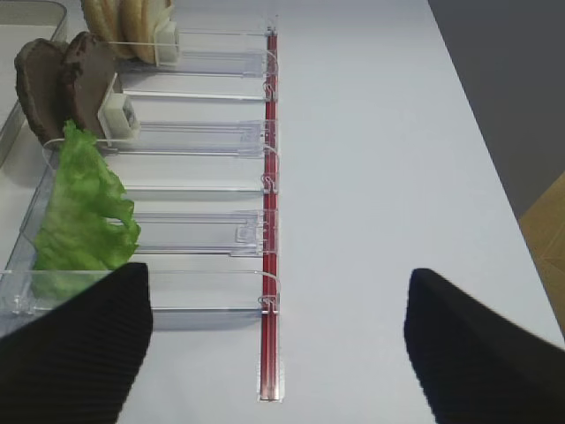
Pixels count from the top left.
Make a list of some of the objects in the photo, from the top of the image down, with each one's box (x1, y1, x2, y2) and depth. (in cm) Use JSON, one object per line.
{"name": "bread slice", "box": [120, 0, 173, 64], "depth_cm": 38.7}
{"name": "bread slice", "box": [81, 0, 135, 59], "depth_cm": 38.3}
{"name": "red strip", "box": [260, 34, 279, 401], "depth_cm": 28.0}
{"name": "bread slice", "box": [14, 39, 69, 144], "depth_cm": 31.8}
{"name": "green lettuce leaf", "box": [32, 121, 140, 299], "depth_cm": 27.1}

